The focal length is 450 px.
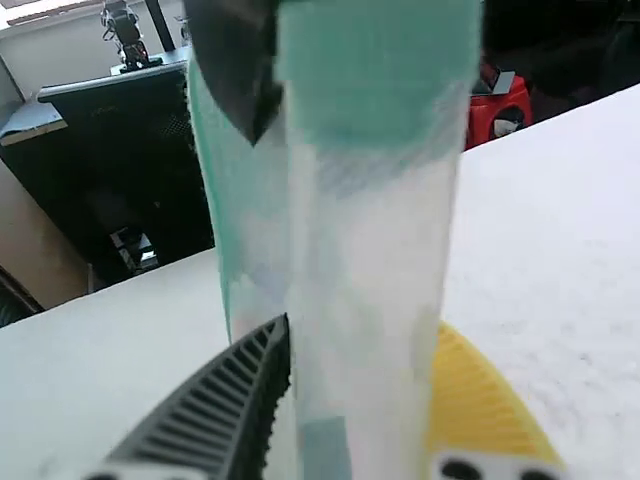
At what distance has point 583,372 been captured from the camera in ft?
0.947

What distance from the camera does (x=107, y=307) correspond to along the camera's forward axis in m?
0.443

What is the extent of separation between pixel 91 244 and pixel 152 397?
1241mm

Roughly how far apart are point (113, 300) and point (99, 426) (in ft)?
0.500

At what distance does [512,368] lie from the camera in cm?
29.9

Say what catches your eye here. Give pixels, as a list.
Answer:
- pouch (370, 251)

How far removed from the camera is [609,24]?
4.894 feet

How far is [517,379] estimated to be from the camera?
29.2 centimetres

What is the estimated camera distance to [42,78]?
5.436 ft

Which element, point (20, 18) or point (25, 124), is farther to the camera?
point (20, 18)

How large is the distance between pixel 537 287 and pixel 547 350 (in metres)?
0.065

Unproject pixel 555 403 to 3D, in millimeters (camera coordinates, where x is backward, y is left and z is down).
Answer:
(-275, -143, 99)

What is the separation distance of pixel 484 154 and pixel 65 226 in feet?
4.109

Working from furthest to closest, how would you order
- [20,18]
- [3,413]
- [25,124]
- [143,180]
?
1. [20,18]
2. [25,124]
3. [143,180]
4. [3,413]

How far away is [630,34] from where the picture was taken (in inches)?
54.77

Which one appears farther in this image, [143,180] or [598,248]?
[143,180]

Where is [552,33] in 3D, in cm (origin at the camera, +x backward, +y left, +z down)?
(-178.4, -91.4, -81.9)

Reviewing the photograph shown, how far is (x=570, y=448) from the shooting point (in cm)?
25.1
